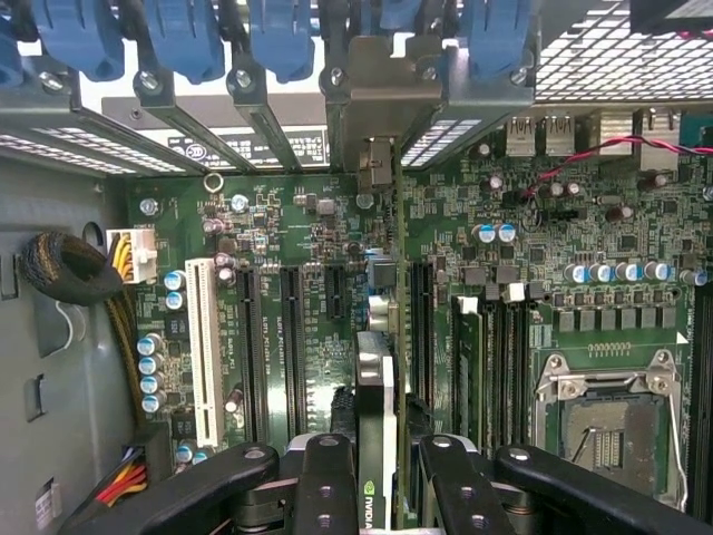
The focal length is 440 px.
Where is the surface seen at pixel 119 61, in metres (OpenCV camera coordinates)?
(-0.048, -0.043, 0.088)

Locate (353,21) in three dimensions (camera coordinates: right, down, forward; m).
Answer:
(0.000, -0.053, 0.092)

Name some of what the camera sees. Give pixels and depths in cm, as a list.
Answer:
- empty processor socket (602,435): 22.1 cm
- gpu (375,379): 12.9 cm
- green motherboard (301,223): 20.7 cm

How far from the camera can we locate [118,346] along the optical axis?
204 mm

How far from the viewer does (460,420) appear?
0.215 m

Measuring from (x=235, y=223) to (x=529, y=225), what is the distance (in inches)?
5.53

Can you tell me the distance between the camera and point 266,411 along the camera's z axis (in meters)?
0.213

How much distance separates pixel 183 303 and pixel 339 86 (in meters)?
0.142

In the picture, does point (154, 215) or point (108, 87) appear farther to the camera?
point (154, 215)

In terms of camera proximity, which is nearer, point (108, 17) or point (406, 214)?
point (108, 17)

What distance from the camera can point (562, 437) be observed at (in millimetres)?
220

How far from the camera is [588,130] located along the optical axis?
189 mm

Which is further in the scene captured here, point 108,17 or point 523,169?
point 523,169

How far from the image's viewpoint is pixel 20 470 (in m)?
0.142

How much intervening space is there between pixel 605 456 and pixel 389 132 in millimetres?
203

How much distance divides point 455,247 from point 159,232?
0.458 feet

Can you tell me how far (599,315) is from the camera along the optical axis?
8.46 inches

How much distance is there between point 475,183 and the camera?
0.683 ft
